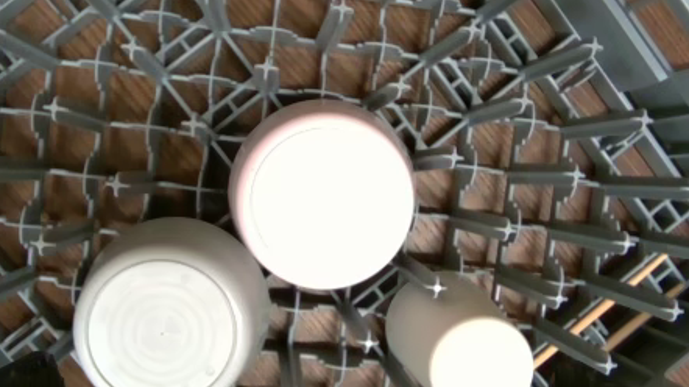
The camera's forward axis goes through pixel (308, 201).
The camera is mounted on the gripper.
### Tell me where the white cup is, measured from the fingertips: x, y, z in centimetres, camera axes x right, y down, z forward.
(8.4, 4.3, 17.7)

